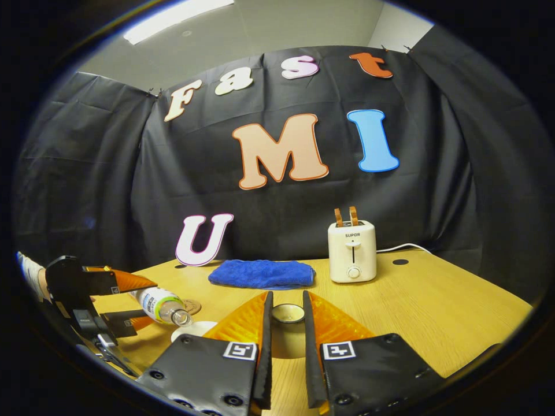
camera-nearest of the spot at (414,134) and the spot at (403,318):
the spot at (403,318)
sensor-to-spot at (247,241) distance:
0.85 m
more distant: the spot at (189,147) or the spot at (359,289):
the spot at (189,147)
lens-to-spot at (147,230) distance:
0.95 m
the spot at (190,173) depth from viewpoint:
0.89 m
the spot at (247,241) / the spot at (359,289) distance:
0.57 m
